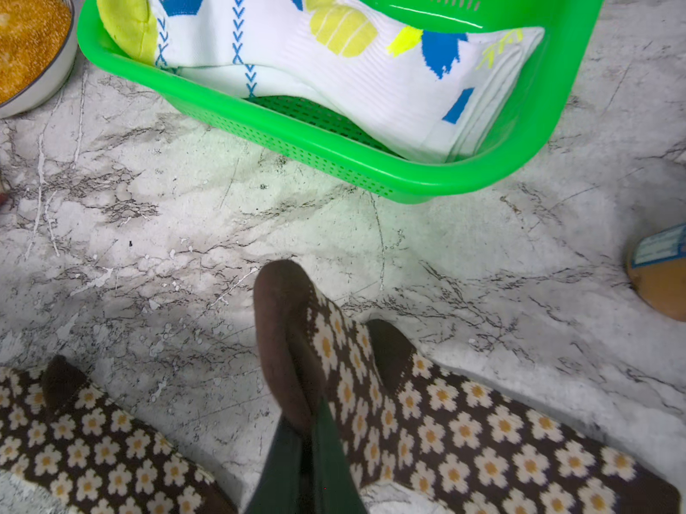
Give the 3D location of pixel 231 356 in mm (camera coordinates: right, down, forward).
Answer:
(-95, 78, 234)

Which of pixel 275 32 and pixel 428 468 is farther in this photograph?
pixel 275 32

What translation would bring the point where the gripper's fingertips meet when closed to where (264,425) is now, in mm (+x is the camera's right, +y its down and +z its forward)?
(-49, 72, 123)

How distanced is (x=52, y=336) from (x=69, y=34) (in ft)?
1.08

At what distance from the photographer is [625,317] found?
0.773 ft

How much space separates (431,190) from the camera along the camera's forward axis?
0.17 meters

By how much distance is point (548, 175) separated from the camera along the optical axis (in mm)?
266

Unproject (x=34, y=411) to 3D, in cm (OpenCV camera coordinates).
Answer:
(-26.4, 12.4, 21.6)

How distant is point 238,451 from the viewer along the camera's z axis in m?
0.21

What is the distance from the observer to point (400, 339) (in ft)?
0.75

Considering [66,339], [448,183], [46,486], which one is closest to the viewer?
[448,183]

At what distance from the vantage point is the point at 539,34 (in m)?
0.20

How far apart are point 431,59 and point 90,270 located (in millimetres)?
357

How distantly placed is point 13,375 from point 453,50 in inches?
17.76

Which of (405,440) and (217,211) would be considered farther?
(217,211)

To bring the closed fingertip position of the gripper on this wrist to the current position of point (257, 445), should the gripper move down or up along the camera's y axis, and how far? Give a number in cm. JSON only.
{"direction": "down", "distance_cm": 8.5}

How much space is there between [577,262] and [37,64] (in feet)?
1.94

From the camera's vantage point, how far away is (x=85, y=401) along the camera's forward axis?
219mm

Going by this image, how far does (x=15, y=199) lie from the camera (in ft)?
0.95

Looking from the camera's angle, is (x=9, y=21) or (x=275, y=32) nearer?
(x=275, y=32)

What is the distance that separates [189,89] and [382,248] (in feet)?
0.62

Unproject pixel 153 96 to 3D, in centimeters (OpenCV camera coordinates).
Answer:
(-23.3, -18.4, 32.1)

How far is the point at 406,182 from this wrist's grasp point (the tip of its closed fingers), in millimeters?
122

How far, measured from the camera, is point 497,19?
283 mm

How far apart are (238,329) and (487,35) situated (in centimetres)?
27.8

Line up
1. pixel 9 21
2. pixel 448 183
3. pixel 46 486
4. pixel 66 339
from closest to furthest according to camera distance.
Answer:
pixel 448 183, pixel 46 486, pixel 66 339, pixel 9 21

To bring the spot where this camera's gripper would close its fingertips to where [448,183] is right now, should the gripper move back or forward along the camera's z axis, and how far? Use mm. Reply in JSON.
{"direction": "forward", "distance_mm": 70}
